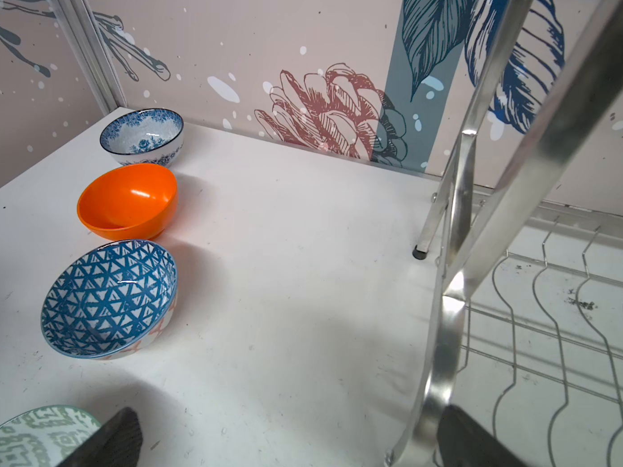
With respect to the fingers, the orange-patterned bowl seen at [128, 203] is located on the left.
Moving straight along its axis, the tool tip reaches the level of the orange-patterned bowl after 317 millimeters.
